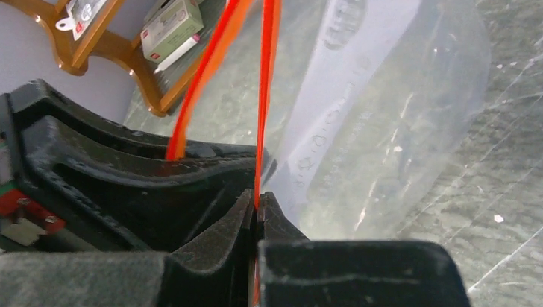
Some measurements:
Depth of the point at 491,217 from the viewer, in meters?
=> 0.297
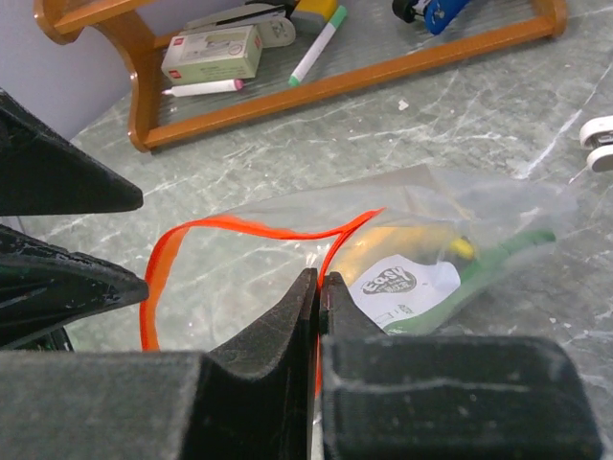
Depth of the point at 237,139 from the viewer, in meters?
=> 0.497
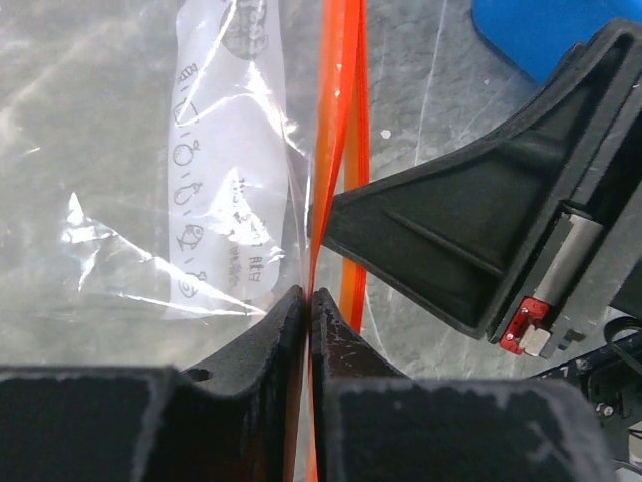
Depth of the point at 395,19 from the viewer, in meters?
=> 0.307
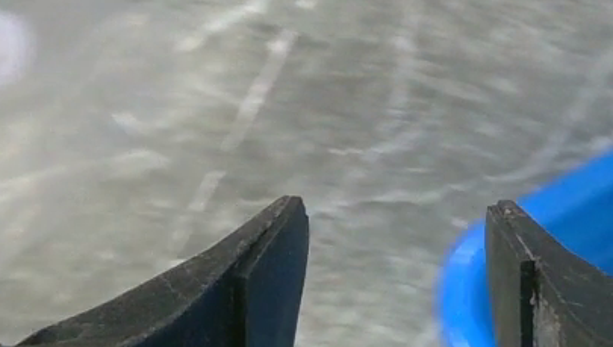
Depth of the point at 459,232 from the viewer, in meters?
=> 0.413
